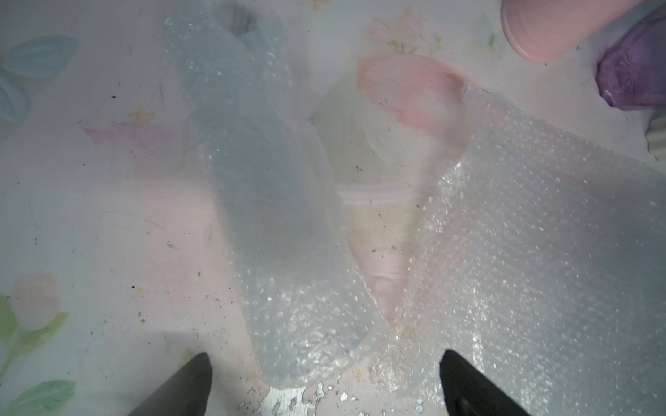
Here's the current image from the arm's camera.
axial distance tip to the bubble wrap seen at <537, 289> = 0.13 m
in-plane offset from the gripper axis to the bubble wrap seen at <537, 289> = 0.23 m to the right, then 0.09 m down
